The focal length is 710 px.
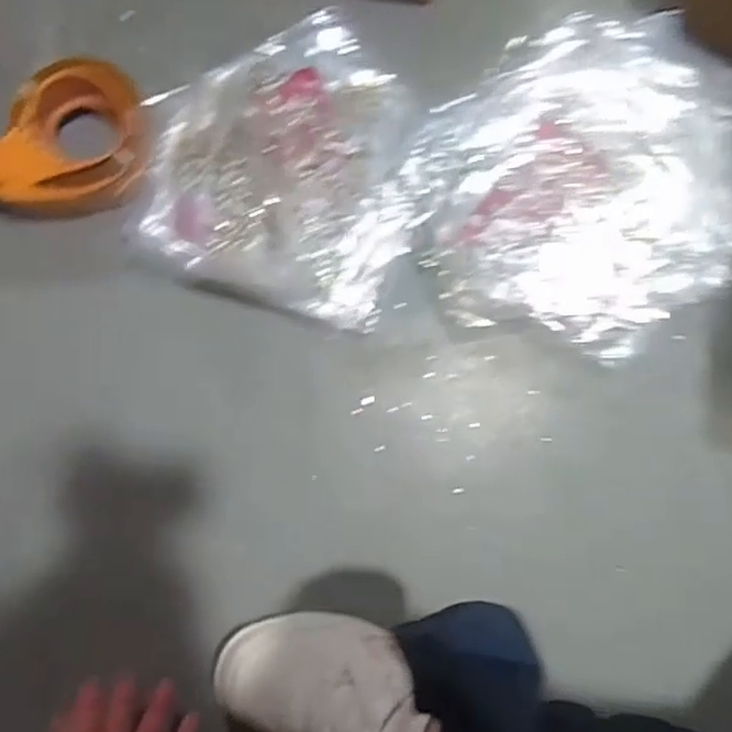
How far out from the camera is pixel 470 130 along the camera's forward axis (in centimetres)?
58.8

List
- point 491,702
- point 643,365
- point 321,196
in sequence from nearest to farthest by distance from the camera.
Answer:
point 491,702 < point 321,196 < point 643,365

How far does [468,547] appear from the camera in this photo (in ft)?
2.024

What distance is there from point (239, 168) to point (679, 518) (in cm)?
47.0

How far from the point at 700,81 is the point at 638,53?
5.4 cm

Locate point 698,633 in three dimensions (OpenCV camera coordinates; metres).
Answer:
(0.272, 0.222, 0.630)

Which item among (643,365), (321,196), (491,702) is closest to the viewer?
(491,702)

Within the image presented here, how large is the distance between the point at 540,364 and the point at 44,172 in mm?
432

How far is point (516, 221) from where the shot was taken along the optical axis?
0.583 m

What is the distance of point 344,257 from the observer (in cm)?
57.0

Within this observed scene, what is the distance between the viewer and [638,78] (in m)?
0.587

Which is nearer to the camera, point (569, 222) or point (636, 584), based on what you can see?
point (569, 222)

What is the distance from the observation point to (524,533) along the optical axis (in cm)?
62.6

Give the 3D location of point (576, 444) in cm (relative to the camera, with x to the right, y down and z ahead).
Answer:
(17.7, 6.6, 63.5)

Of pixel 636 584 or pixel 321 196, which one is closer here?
pixel 321 196

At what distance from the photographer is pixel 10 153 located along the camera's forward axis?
0.531 metres

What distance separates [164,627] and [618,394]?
428 mm

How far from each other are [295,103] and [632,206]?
0.275m

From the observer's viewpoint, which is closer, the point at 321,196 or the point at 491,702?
the point at 491,702

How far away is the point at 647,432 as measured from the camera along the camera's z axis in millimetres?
641

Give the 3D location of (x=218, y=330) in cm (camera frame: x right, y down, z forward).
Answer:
(-12.9, -3.1, 60.3)

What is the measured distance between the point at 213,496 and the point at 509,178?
1.174ft

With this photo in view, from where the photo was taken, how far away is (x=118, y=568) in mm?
570
